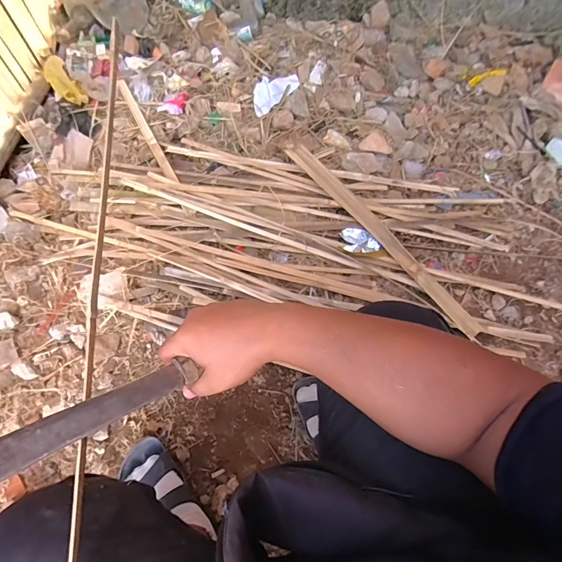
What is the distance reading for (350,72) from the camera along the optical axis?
43.87 inches

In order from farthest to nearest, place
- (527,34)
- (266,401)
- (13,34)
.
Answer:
(527,34)
(13,34)
(266,401)

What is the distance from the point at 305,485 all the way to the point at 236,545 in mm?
79

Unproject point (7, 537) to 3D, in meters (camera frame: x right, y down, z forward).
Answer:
(-0.229, 0.215, 0.299)

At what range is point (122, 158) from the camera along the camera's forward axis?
100.5 centimetres

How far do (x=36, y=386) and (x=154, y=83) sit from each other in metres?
0.89

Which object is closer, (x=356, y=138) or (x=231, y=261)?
(x=231, y=261)

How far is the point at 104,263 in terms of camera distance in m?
0.85

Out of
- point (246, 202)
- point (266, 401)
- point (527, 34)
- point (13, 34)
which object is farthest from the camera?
point (527, 34)

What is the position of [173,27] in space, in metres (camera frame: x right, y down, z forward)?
(-0.354, -0.836, 1.177)

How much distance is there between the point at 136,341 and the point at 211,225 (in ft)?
1.06

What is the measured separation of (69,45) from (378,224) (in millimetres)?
1117

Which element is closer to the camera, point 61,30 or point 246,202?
point 246,202

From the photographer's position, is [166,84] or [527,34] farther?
[527,34]

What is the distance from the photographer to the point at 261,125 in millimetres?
1041

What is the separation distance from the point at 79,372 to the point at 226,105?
81.3cm

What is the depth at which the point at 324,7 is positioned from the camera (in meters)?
1.24

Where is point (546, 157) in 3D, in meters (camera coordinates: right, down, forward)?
(0.751, -0.348, 1.009)

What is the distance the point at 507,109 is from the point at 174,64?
1.03 m

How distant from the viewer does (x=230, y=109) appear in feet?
3.41

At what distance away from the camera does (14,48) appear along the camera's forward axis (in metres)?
1.02

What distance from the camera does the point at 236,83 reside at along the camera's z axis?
3.675ft

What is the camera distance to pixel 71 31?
44.41 inches
